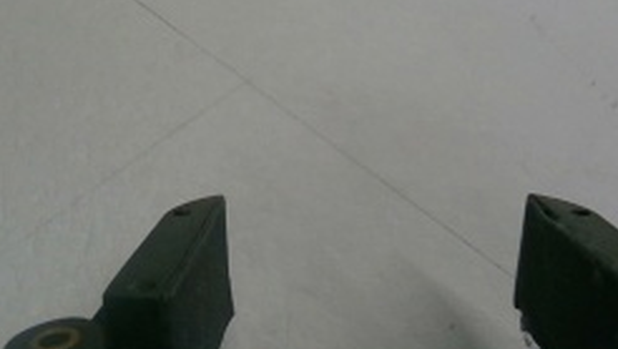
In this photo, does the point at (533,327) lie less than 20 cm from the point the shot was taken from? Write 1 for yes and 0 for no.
1
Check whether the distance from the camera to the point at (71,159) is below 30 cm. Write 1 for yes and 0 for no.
1
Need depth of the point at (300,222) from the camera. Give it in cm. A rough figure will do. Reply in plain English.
The point at (300,222) lies at roughly 13 cm from the camera.
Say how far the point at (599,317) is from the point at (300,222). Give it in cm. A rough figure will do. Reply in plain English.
Measured point to point, the point at (599,317) and the point at (300,222) are 7 cm apart.
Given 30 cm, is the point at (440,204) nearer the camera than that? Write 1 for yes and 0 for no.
1
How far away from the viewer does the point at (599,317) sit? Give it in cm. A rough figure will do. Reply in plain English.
The camera is separated from the point at (599,317) by 7 cm.
